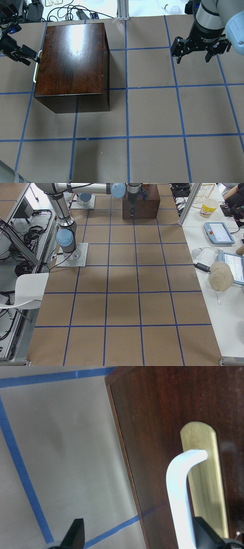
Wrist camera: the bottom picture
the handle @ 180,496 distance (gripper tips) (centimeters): 5.2
